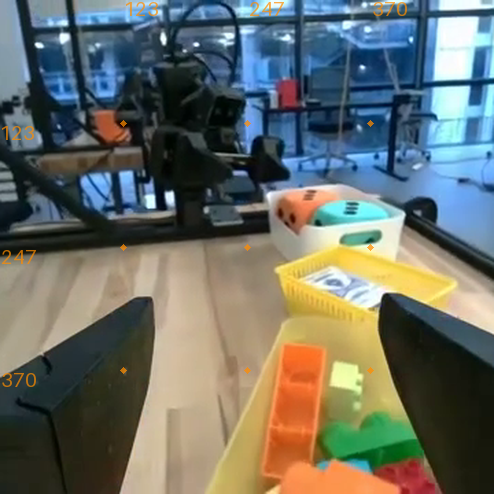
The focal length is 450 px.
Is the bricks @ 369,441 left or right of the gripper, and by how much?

Right 7.6cm

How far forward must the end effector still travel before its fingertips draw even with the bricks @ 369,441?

12.9cm

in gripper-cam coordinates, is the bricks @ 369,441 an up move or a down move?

Down

